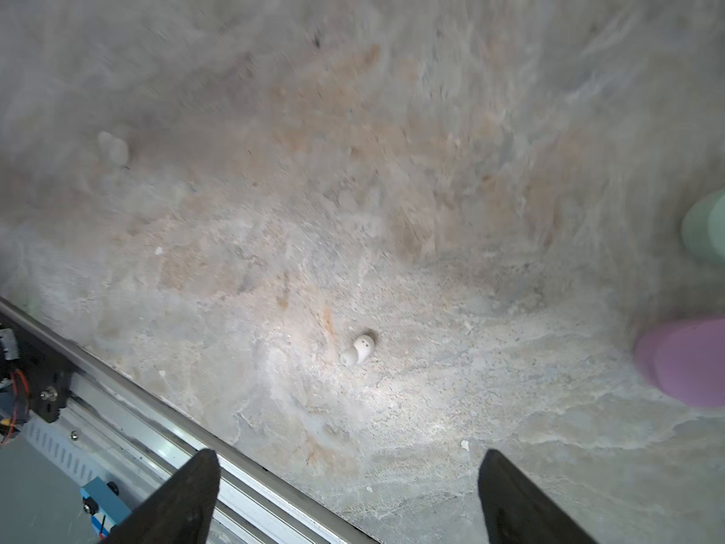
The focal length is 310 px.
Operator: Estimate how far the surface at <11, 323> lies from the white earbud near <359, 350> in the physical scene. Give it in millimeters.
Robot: 422 millimeters.
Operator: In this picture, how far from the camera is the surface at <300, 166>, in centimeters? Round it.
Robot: 24 centimeters.
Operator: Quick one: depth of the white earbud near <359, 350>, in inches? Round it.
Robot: 9 inches.
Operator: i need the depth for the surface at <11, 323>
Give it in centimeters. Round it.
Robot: 33 centimeters.
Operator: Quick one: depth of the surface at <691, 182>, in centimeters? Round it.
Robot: 19 centimeters.
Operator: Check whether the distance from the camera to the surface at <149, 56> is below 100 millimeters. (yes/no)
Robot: No.
